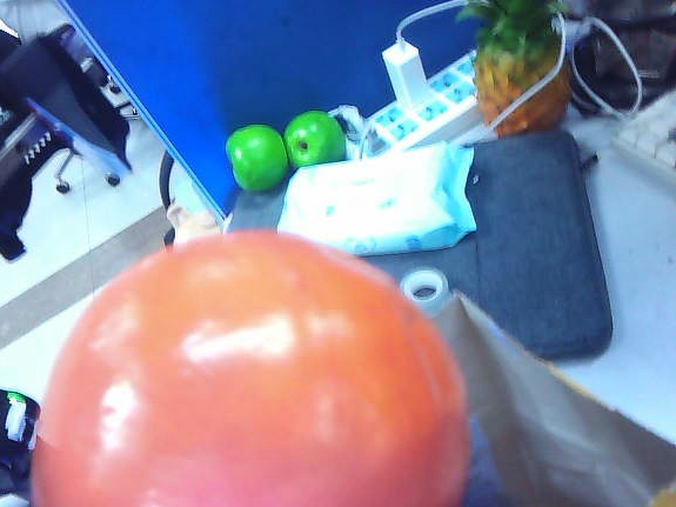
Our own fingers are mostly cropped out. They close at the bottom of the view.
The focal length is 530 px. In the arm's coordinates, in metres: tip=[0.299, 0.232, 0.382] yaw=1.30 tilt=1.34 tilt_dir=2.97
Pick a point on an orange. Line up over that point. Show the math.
Orange: at (254, 400)
Spot straight below the gripper: (256, 487)
Error right in the picture ~ 0.016 m
Error up in the picture ~ -0.004 m
Picture right, in the arm's axes = (cos(yaw), sin(yaw)) = (cos(1.30), sin(1.30)) = (0.267, 0.964)
Picture up, in the arm's axes = (-sin(yaw), cos(yaw)) = (-0.964, 0.267)
Move = error right * picture right + error up * picture up = 0.016 * (0.267, 0.964) + (-0.004) * (-0.964, 0.267) = (0.008, 0.014) m
Target = tip + move = (0.299, 0.232) + (0.008, 0.014) = (0.307, 0.246) m
Distance to move = sqrt(0.008**2 + 0.014**2) = 0.016 m
Lined up already (within 0.02 m)? 0.016 < 0.02, so yes
